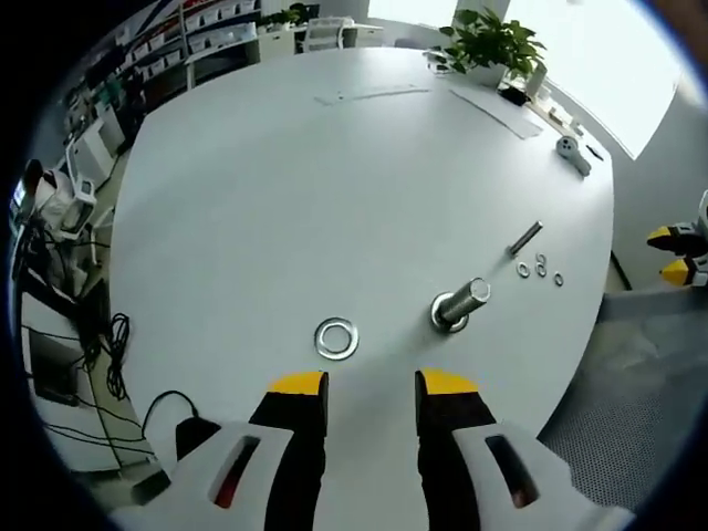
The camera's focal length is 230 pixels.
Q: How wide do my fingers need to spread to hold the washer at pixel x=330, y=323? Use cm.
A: 3.7
